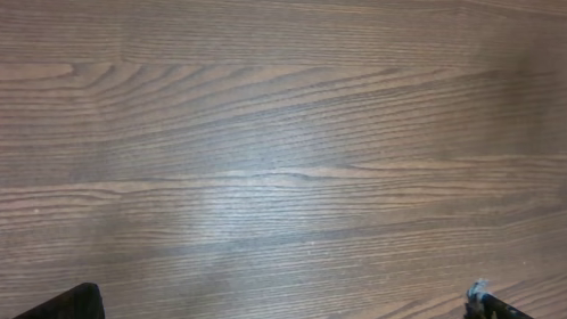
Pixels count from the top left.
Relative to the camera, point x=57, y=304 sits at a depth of 0.08 m.
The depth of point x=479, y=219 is 0.46 m.
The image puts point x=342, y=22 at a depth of 0.47 m.
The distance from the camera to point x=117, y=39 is 0.40 m.
